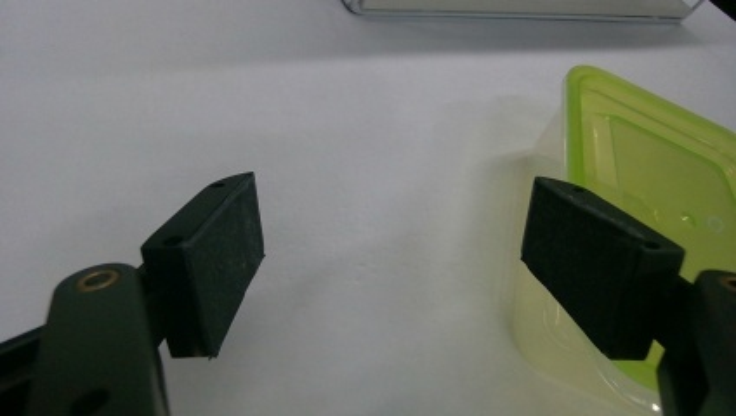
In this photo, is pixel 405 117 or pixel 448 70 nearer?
pixel 405 117

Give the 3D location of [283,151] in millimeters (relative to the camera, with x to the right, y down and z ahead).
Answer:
(-37, -25, 166)

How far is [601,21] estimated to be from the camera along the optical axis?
1.145 ft

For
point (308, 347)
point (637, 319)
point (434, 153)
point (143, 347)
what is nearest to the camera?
point (143, 347)

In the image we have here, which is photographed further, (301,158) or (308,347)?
(301,158)

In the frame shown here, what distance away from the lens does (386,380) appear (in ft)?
0.416

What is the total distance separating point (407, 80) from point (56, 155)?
0.553 feet

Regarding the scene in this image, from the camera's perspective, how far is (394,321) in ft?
0.457

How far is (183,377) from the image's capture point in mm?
111

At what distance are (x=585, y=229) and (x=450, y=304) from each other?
0.250 ft

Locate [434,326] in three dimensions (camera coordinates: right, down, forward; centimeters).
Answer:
(2.5, 4.5, 14.3)

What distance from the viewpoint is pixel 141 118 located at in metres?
0.153

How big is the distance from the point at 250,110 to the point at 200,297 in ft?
0.394

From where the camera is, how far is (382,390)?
12.5cm

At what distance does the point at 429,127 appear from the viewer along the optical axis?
0.666ft

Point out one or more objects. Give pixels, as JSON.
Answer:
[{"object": "container", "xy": [648, 165]}]

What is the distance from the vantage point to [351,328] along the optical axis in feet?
0.436

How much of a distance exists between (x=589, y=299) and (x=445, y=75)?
18.3 cm
